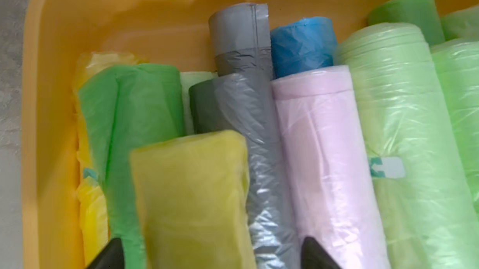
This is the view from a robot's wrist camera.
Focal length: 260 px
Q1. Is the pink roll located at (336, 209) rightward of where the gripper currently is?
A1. yep

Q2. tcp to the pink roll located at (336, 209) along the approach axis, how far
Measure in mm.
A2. approximately 30 millimeters

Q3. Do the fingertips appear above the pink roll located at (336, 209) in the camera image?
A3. nope

